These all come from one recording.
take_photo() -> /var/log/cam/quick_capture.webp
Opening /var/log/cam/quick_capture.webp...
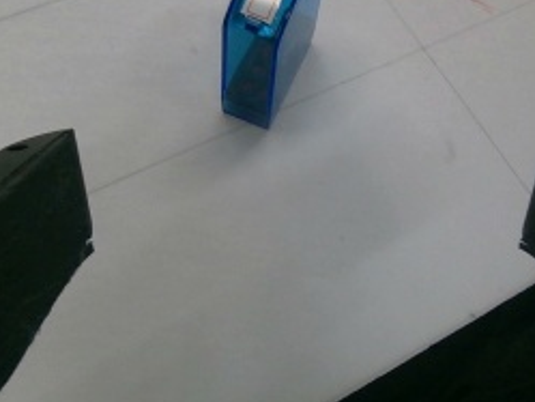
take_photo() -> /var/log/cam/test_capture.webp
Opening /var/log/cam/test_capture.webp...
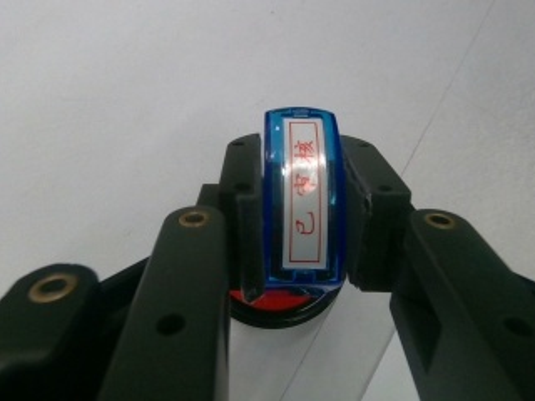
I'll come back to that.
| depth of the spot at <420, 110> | 8.4 inches |
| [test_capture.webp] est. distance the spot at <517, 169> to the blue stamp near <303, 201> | 6.8 inches |
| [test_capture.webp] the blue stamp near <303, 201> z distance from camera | 3.9 inches |
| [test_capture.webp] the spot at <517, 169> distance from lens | 8.1 inches |
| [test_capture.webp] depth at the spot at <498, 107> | 8.8 inches |
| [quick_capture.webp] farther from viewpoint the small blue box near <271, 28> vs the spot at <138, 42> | the spot at <138, 42> |
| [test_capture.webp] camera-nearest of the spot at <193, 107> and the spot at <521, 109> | the spot at <193, 107> |
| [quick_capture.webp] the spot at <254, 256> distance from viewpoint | 6.7 inches |
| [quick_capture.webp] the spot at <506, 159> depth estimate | 7.5 inches |
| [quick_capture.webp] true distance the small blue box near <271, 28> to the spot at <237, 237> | 2.9 inches |
